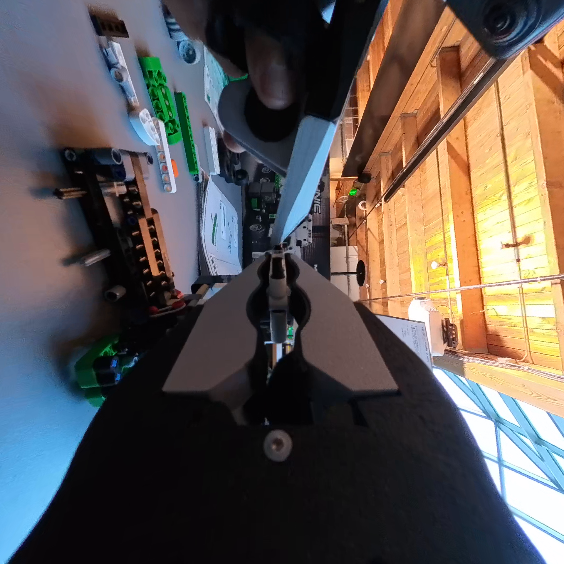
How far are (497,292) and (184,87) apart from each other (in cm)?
406.0

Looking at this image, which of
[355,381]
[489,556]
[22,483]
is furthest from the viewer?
[22,483]

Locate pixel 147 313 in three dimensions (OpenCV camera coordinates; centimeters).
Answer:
(-8.5, 2.0, 15.0)

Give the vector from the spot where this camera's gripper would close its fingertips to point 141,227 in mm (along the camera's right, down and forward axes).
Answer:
(-81, -17, -15)

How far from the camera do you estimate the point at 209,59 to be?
1.049 feet

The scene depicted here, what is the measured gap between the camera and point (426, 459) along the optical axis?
0.049 metres

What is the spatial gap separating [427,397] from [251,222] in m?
0.492

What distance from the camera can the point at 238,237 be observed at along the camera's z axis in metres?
0.468

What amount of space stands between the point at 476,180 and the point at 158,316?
4.576 metres

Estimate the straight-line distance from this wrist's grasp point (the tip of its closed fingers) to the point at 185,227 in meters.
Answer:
0.141

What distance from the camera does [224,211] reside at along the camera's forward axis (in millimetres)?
361

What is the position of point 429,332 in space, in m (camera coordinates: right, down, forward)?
(1.899, 0.646, 3.051)

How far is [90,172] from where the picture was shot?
0.392 feet

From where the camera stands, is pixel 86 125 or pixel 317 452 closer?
pixel 317 452

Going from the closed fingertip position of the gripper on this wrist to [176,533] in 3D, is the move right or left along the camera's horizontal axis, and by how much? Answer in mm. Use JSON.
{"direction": "left", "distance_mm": 17}

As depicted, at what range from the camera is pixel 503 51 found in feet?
0.412

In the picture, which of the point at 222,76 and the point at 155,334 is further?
the point at 222,76

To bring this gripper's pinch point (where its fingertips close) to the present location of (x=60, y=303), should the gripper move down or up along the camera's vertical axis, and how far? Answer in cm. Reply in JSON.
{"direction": "down", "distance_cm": 2.5}

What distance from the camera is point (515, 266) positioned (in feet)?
9.210

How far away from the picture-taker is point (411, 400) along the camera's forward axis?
62 mm

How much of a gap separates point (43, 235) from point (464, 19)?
0.237 meters

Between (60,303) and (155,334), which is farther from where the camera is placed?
(155,334)

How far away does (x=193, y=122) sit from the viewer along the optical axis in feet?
0.884

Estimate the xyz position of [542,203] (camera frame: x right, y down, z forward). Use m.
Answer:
(2.447, -0.736, 2.224)

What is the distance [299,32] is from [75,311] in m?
0.158

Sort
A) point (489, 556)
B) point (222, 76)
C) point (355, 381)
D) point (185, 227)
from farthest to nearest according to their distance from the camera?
point (222, 76) > point (185, 227) > point (355, 381) > point (489, 556)

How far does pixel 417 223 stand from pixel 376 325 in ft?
18.381
